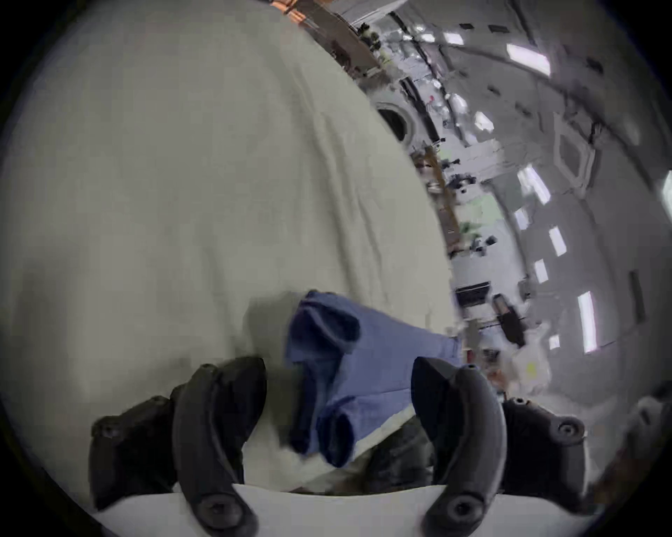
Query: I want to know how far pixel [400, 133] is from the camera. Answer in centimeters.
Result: approx. 122.0 cm
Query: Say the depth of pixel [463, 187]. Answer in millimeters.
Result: approx. 3681 mm
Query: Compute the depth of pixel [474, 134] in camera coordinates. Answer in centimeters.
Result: approx. 511.7 cm
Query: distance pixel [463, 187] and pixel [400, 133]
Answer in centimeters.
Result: approx. 354.8 cm
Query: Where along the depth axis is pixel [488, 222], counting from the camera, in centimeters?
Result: approx. 405.7 cm
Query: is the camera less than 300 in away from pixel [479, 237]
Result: yes
